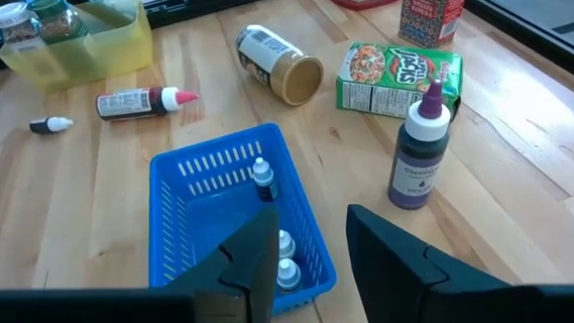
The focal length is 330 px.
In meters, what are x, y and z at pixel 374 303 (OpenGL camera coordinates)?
(0.022, -0.036, -0.082)

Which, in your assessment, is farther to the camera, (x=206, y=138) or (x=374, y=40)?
(x=374, y=40)

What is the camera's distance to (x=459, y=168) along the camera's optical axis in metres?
0.302

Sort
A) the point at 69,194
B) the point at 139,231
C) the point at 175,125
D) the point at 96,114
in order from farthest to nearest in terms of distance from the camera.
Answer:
1. the point at 96,114
2. the point at 175,125
3. the point at 69,194
4. the point at 139,231

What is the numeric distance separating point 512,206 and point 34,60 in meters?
0.581

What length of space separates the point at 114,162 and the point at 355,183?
264 millimetres

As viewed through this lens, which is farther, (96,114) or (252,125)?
(96,114)

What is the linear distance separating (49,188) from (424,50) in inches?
17.04

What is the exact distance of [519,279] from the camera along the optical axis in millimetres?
232

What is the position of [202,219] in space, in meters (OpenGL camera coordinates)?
(-0.077, -0.053, -0.298)

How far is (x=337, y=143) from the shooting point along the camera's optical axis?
0.341 metres

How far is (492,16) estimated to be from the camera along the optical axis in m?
0.444

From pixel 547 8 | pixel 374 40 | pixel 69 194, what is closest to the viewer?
pixel 69 194

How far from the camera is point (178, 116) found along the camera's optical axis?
15.94 inches

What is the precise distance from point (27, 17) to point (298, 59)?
0.359m

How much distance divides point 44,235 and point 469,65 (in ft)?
1.640

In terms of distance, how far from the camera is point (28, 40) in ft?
1.400

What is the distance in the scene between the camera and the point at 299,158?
1.100ft

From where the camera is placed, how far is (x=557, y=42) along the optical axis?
37.4cm

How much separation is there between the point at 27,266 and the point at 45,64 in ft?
0.959

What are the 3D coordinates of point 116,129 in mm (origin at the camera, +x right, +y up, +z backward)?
(-210, 39, -404)

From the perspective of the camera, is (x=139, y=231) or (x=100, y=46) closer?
(x=139, y=231)

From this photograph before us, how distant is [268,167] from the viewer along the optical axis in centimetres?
27.8
